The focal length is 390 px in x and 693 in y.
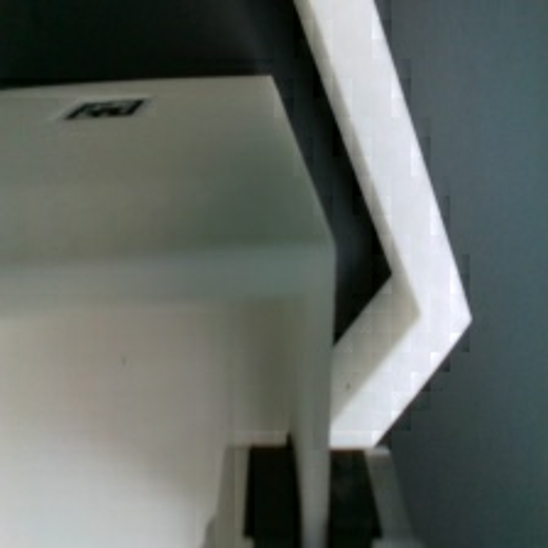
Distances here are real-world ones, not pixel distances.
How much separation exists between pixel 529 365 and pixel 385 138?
145mm

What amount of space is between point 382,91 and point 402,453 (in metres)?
0.130

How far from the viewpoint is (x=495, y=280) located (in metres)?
0.216

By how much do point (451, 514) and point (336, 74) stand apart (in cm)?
18.4

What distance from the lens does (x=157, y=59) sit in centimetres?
16.6

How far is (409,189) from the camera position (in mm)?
164

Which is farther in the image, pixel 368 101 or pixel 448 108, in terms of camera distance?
pixel 448 108

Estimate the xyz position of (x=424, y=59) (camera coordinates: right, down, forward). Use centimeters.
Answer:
(7.0, -5.6, 18.4)

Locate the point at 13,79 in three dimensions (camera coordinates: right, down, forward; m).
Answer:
(-0.108, -0.044, 0.158)

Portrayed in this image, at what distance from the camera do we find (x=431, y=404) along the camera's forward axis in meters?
0.226

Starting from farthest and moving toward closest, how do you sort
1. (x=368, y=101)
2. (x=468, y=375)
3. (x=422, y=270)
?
(x=468, y=375) > (x=422, y=270) > (x=368, y=101)

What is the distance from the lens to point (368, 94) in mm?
153

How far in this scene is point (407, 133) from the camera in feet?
0.521

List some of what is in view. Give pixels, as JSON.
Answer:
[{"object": "thin white wall", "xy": [309, 319]}]

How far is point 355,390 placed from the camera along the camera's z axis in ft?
0.603

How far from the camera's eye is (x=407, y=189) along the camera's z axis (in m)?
0.164

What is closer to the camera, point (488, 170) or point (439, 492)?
point (488, 170)

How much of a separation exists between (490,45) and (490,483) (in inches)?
6.01
